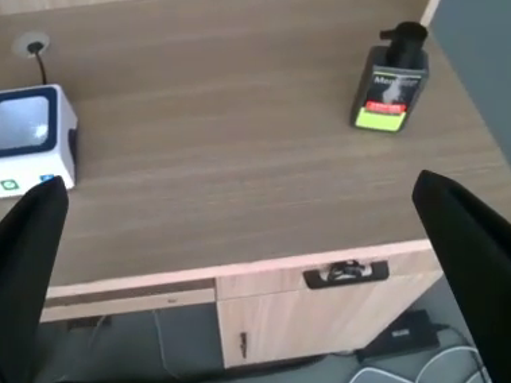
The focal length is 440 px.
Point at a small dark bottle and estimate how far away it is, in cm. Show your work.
Position in the image: (395, 76)
Opposite edges: (377, 130), (412, 22)
Span in pixels = √((412 - 377)² + (130 - 22)²) = 114 px
Real span ≈ 12.9 cm
Depth = focal length · real span / span in pixels = 440 · 12.9 / 114 = 49.8 cm
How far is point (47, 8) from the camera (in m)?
0.703
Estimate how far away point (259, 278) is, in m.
0.553
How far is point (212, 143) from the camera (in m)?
0.551
